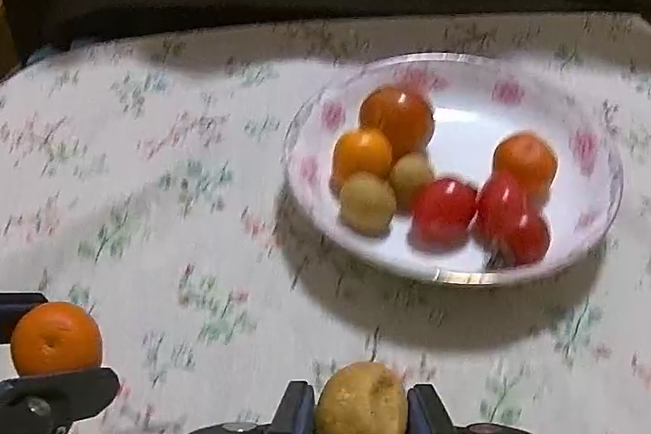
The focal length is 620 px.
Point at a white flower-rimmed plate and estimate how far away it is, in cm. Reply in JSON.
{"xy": [485, 100], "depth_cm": 37.2}
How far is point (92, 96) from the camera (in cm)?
40.5
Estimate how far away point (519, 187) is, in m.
0.30
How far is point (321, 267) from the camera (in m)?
0.31
